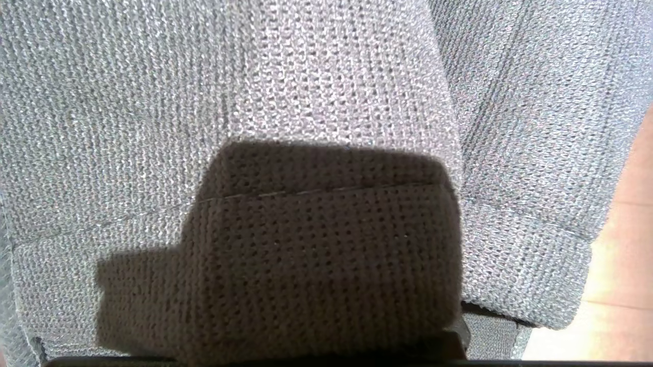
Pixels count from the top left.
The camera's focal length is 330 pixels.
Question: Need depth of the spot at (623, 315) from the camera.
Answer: 0.605m

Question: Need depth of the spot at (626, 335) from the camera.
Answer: 0.598m

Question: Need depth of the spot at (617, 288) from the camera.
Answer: 0.614m

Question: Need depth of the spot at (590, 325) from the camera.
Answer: 0.599m

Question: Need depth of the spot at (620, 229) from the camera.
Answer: 0.634m

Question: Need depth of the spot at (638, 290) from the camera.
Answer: 0.615m

